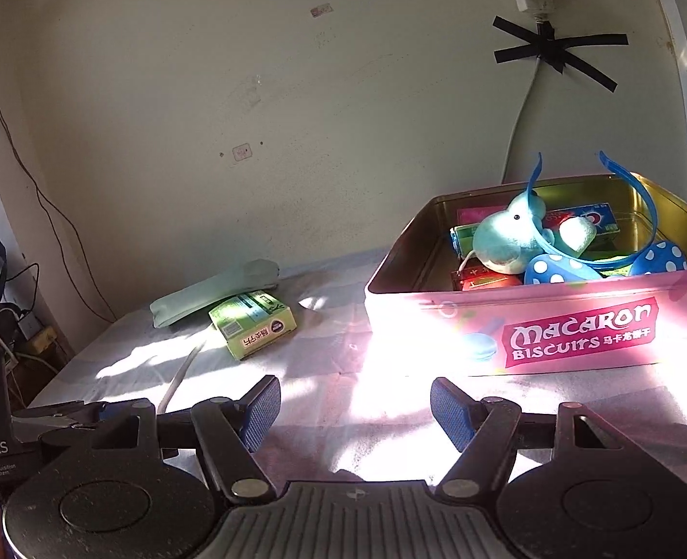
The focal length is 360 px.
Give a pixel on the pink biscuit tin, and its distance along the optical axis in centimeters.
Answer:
[572,322], 18.8 centimeters

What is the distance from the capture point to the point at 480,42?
39.3cm

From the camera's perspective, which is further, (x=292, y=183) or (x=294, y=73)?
(x=292, y=183)

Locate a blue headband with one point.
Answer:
(635,196)

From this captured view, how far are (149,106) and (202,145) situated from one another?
0.474 ft

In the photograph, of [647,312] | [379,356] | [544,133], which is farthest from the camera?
[544,133]

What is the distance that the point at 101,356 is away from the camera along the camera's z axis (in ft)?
1.689

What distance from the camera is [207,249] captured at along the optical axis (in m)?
0.636

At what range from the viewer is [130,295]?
734 millimetres

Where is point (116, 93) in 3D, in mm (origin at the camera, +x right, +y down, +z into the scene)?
(-438, -360, 522)

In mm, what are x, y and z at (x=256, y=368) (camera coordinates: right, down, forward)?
(-87, 88, 344)

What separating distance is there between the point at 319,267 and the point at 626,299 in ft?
1.472

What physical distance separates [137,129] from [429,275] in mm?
577

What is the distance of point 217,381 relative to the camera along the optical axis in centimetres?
34.3

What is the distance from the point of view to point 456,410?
3.94 inches

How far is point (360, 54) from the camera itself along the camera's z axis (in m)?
0.436

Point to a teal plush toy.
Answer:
(505,241)

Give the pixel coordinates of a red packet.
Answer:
(480, 282)

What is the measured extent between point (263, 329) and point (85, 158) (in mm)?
615

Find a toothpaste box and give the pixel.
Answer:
[592, 219]

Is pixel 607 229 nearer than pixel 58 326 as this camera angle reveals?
Yes

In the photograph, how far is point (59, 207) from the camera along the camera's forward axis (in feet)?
2.202
